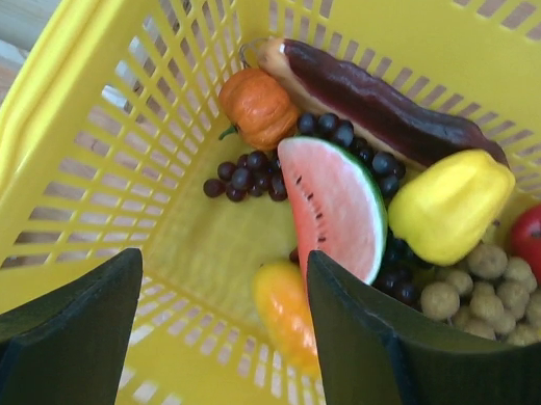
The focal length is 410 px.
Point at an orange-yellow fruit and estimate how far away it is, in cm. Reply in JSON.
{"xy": [285, 308], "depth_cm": 35.8}
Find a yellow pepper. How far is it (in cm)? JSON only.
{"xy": [452, 205], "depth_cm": 30.6}
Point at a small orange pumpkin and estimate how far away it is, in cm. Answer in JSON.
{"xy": [259, 106], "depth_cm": 35.1}
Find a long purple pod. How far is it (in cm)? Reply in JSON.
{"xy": [379, 97], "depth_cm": 34.4}
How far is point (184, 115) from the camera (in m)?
0.439
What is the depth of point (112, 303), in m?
0.115
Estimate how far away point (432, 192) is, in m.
0.310
